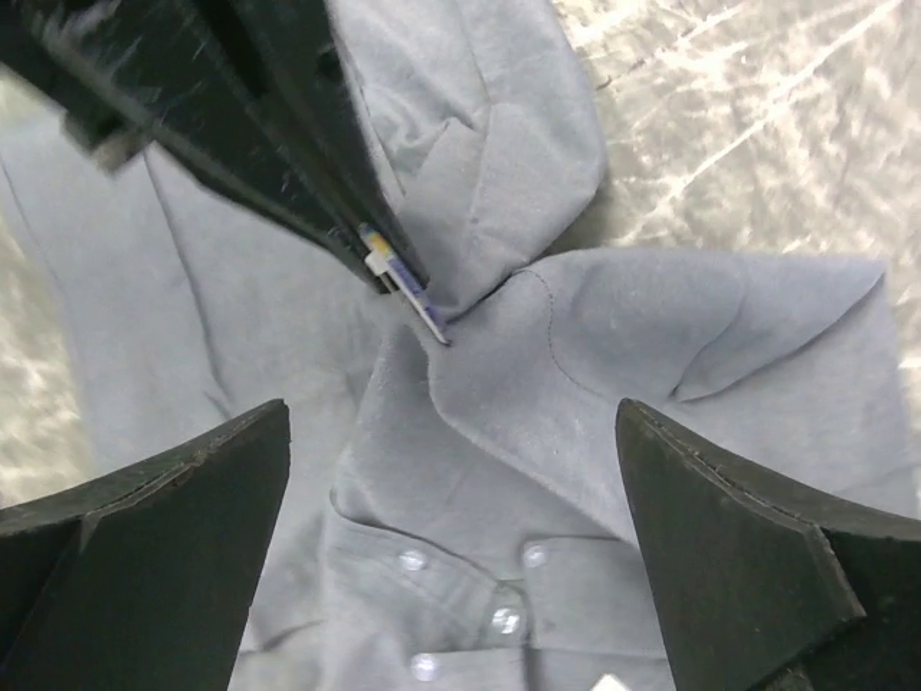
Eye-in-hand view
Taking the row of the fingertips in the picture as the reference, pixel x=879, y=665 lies below it.
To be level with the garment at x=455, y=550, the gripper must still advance 20 millimeters.
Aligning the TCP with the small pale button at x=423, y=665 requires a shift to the left.
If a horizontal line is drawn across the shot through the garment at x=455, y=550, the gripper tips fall above it.
